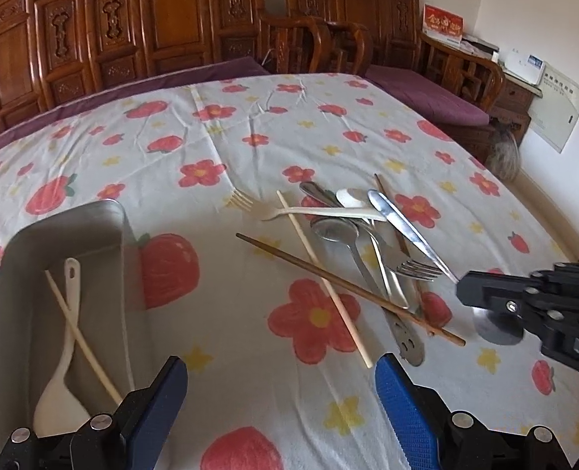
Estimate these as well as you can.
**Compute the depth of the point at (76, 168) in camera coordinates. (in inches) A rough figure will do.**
14 inches, roughly.

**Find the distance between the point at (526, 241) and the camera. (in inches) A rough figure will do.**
12 inches from the camera.

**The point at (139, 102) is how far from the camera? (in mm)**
The depth is 503 millimeters.

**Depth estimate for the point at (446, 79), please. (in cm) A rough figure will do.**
It's roughly 116 centimeters from the lens.

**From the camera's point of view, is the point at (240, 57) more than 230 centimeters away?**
no

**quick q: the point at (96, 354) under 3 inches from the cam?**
no

